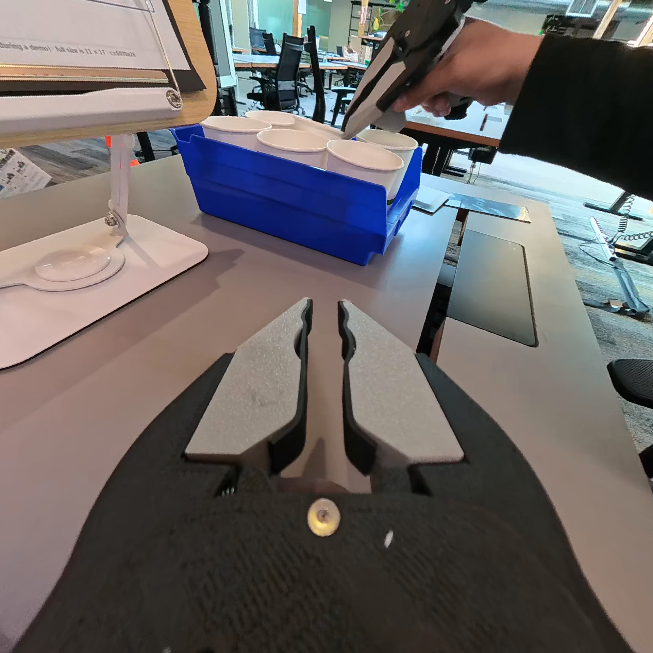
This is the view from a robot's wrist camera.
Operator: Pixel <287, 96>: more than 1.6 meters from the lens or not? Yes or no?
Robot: Yes
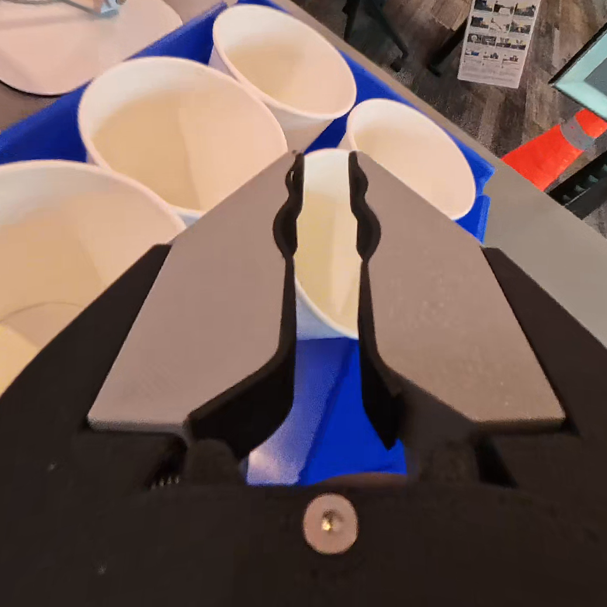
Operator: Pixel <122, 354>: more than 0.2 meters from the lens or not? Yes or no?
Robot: No
